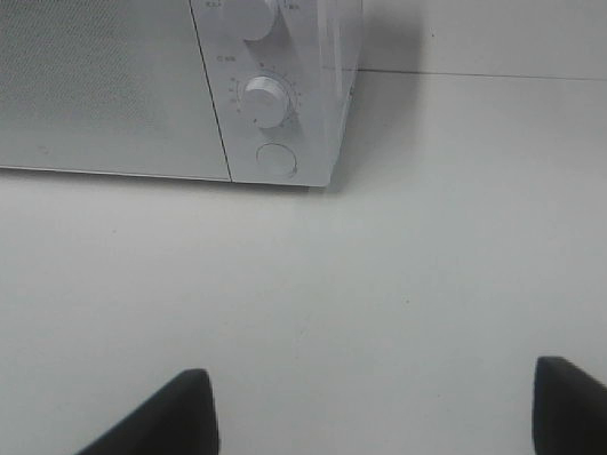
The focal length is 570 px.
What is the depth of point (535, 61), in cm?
71.8
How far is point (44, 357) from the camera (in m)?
0.408
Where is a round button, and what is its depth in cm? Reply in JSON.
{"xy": [277, 160], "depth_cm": 50.6}
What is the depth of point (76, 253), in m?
0.483
